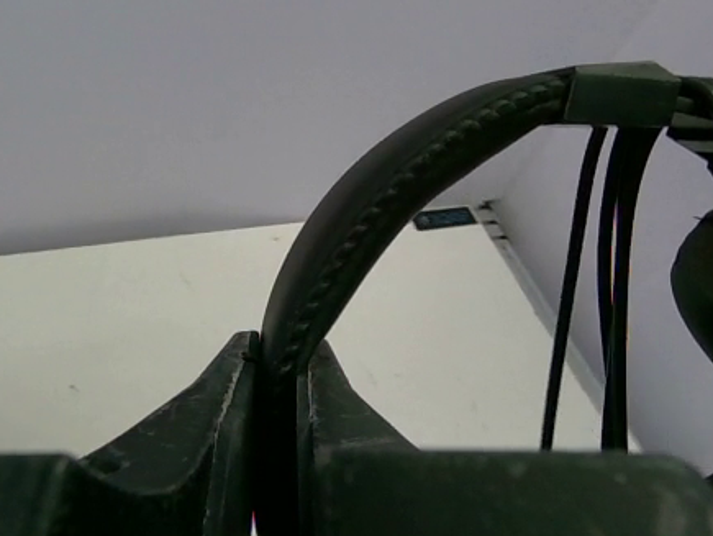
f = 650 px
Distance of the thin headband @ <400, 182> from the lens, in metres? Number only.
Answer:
0.116
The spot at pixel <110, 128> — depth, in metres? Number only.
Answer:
0.600
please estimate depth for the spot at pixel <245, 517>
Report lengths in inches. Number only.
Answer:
3.6
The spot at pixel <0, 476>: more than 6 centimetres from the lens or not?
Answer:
no
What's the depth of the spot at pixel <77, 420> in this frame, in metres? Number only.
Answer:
0.586
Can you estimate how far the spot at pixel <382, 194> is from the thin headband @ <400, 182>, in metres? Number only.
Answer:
0.004
